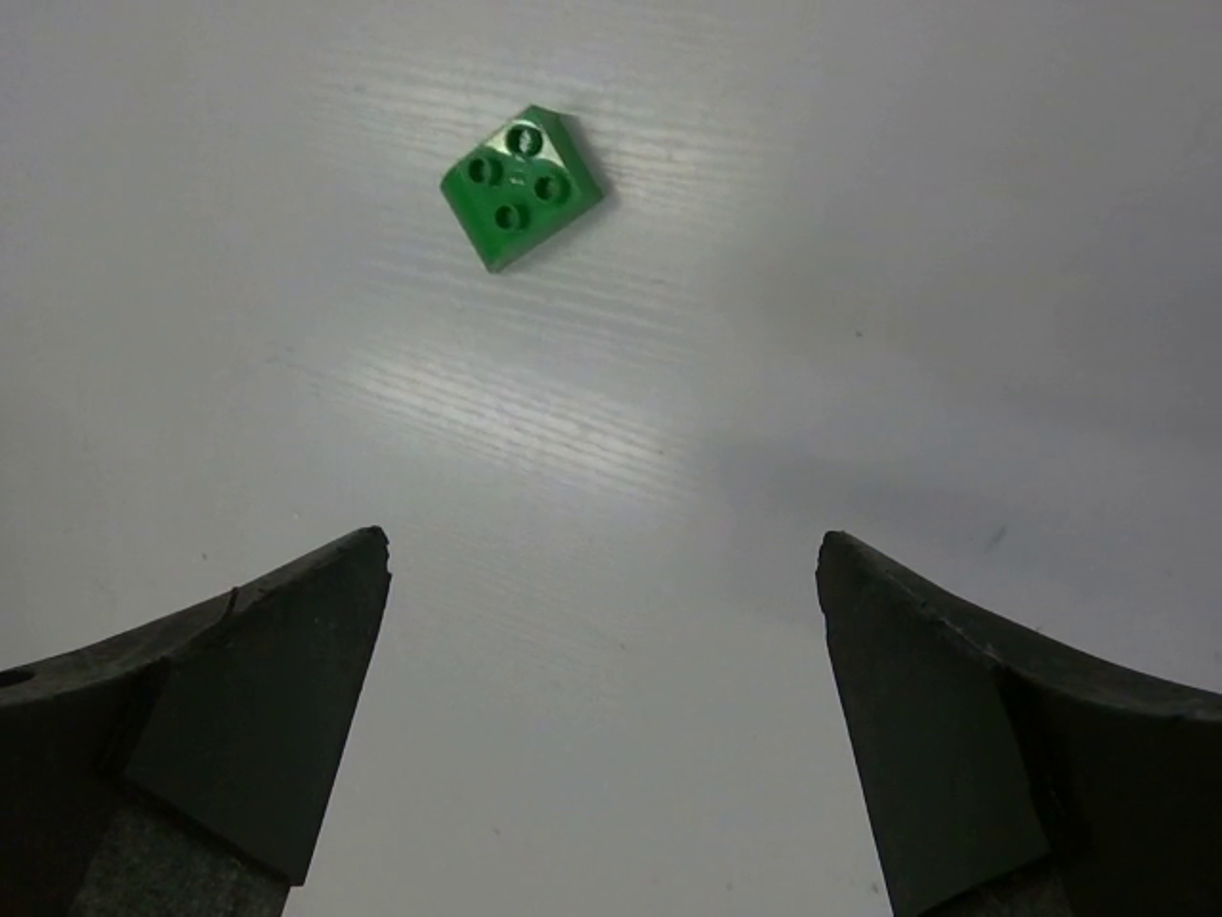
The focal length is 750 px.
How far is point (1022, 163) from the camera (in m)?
0.204
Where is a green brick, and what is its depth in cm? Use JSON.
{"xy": [524, 182], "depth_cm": 22.9}
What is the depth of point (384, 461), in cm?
29.7
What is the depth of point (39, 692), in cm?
7.0
